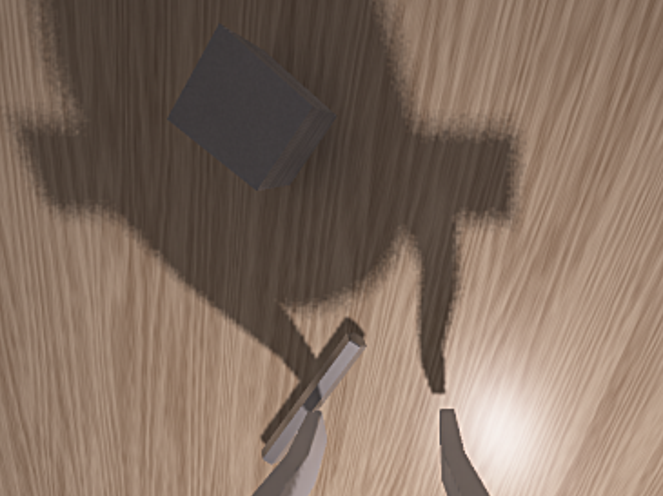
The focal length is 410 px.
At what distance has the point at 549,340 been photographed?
137 millimetres

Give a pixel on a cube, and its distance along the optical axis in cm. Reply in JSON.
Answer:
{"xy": [249, 111], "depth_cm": 12.2}

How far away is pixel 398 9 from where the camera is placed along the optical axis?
0.434ft

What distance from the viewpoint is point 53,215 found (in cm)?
17.6

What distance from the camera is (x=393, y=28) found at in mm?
134

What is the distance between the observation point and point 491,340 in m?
0.143

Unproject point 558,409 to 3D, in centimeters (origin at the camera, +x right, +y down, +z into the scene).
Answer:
(9.3, 6.5, 14.1)

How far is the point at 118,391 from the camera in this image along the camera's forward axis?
189 millimetres

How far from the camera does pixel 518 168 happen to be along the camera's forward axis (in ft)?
0.427

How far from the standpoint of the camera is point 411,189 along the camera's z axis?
0.141 metres

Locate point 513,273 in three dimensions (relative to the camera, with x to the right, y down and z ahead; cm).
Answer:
(6.6, 0.9, 13.7)
